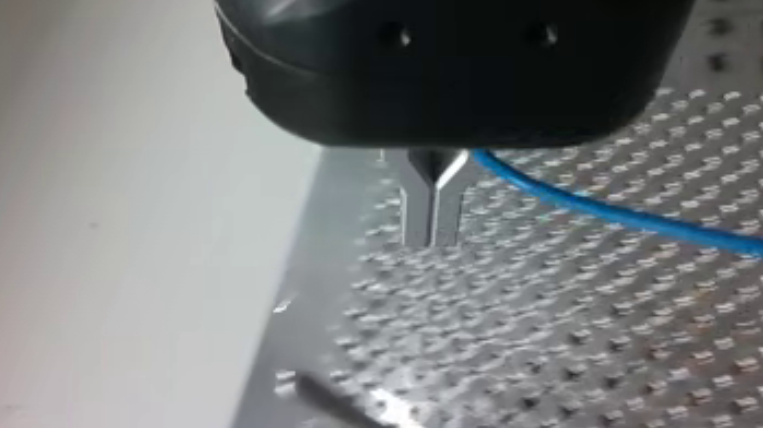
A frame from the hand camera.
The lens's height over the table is 374 millimetres.
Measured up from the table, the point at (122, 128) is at 0 millimetres.
